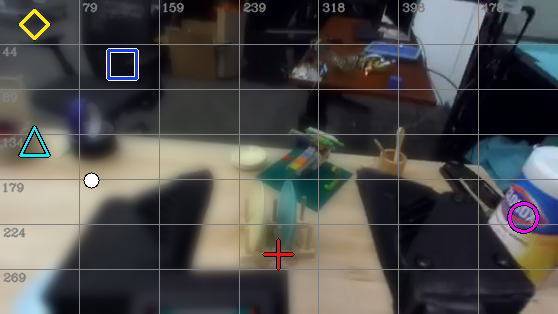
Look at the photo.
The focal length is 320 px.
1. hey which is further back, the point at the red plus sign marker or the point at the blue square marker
the point at the blue square marker
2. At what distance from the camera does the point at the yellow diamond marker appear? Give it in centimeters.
466.6 cm
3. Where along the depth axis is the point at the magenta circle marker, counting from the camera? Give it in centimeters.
46.2 cm
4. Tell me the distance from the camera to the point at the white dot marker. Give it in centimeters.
65.6 cm
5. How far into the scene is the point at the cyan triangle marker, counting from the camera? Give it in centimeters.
74.1 cm
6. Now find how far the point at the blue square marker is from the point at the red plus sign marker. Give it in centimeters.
185.9 cm
